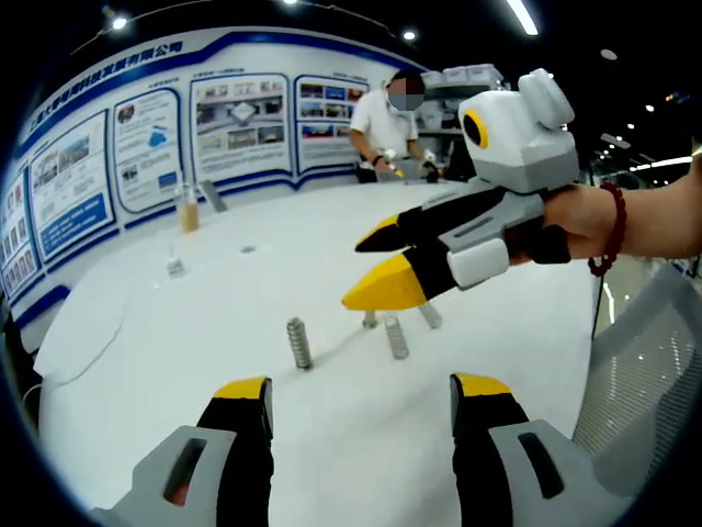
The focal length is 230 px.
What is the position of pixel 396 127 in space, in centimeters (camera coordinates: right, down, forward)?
(26.5, -94.2, 133.7)

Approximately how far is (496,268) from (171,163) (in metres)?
2.238

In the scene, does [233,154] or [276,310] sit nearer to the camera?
[276,310]

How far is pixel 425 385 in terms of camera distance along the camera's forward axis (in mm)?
183

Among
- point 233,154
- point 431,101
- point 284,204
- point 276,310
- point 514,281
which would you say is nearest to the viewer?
point 276,310

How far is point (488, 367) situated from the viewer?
190 mm

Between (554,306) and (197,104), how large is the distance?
7.948 feet

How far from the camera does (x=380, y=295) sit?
0.127 meters

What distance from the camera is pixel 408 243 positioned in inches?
7.66

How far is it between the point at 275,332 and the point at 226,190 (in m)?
2.040

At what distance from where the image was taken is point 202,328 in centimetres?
24.9

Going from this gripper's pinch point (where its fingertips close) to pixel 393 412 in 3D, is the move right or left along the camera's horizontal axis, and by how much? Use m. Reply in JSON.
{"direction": "right", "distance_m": 0.026}

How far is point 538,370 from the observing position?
17.1 cm

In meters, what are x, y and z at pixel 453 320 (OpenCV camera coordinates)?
(0.117, 0.061, 0.260)

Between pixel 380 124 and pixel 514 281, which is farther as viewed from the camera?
pixel 380 124

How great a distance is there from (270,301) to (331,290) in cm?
8.9

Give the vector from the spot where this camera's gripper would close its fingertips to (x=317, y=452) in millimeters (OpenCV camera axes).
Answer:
(-32, 77, 15)

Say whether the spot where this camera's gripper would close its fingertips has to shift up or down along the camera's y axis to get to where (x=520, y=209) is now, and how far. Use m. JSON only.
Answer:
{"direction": "up", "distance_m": 0.091}

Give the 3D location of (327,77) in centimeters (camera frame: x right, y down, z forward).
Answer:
(-31.5, -205.2, 185.8)

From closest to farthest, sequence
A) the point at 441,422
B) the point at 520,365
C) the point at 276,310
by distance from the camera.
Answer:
the point at 441,422 < the point at 520,365 < the point at 276,310

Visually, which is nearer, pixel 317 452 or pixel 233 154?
pixel 317 452

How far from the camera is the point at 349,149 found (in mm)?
2424

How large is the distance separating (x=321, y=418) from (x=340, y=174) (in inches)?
103.54

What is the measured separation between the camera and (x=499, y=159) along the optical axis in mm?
108

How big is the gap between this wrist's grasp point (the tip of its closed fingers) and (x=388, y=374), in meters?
0.095

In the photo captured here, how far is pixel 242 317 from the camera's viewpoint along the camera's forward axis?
273mm

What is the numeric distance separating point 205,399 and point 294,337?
115 mm
